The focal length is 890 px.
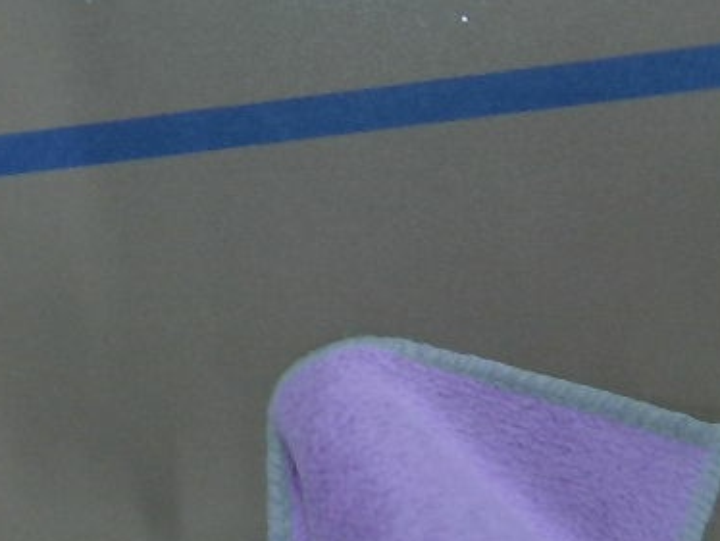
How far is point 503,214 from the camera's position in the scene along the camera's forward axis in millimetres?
211

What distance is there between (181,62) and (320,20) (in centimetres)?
3.5

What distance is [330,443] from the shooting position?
0.188 m

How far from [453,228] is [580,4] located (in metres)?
0.060

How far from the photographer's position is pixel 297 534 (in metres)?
0.209

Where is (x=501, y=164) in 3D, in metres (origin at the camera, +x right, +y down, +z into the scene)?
(0.033, -0.025, 0.211)

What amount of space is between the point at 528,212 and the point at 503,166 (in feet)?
0.040

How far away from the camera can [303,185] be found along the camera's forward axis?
213mm

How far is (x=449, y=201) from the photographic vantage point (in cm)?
21.1

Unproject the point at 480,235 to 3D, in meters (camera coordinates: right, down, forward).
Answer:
(0.028, -0.008, 0.211)

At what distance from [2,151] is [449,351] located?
0.392ft

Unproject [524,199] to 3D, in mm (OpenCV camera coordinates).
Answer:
(38, -17, 211)

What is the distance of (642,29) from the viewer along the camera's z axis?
21.0 cm

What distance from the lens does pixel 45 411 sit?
21.4 cm

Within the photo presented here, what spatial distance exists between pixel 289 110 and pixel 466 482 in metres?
0.095

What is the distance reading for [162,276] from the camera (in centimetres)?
21.4

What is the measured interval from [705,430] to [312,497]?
9.1 cm

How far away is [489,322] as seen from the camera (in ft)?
0.691
